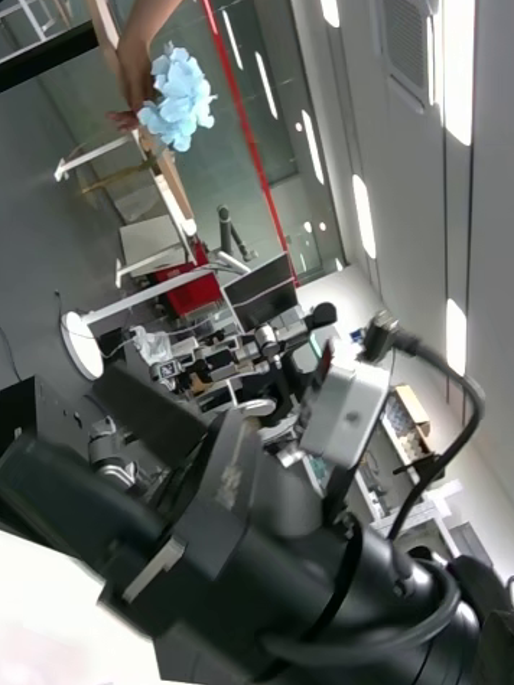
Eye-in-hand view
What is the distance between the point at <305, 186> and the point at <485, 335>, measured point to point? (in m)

approximately 2.65 m

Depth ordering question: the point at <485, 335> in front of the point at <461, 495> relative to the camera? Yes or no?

yes

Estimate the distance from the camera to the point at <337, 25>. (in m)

approximately 5.18 m

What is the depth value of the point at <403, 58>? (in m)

approximately 4.38 m

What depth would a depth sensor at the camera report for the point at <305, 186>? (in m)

approximately 6.51 m

